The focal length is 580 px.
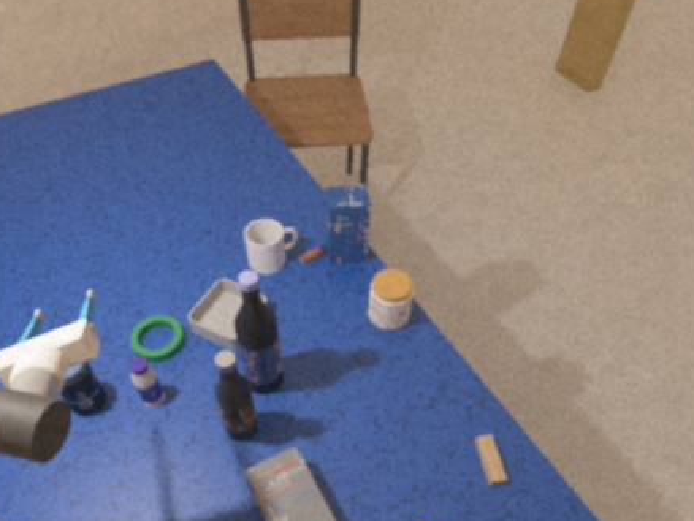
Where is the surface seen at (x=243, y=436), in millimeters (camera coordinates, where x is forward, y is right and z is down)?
(1023, -187, 317)

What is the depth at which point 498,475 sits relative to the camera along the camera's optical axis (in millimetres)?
992

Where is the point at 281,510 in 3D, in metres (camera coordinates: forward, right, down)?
(0.893, -0.104, 0.397)

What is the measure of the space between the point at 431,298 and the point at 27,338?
1.564 metres

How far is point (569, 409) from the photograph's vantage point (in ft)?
5.978

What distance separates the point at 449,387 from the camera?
44.47 inches

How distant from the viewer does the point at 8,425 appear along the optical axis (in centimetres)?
53.2

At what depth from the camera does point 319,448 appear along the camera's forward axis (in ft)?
3.389

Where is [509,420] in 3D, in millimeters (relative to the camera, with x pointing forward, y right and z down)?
(1083, 307, 302)

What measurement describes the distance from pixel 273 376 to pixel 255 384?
0.127ft

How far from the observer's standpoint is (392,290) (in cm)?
115.8

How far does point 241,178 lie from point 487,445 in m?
0.926

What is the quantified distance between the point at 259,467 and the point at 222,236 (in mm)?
629

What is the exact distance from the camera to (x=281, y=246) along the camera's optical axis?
4.236 feet

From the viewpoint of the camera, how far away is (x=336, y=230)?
1267mm

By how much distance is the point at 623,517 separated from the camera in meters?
1.592
